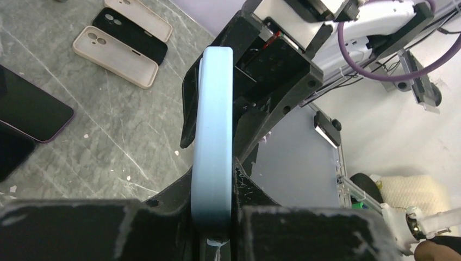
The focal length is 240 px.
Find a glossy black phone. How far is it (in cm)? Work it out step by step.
Position in the image: (34, 112)
Opposite edges: (14, 128), (38, 88)
Apparent span = √((38 − 14)² + (128 − 88)²) = 47 px
Physical span ≈ 6.9 cm
Depth = focal length × physical span / apparent span = 240 × 6.9 / 47 = 35.2 cm
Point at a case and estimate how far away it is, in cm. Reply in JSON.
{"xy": [97, 46], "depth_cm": 45.3}
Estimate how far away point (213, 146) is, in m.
0.071
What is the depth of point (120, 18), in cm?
51.5
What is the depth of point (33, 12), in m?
0.406
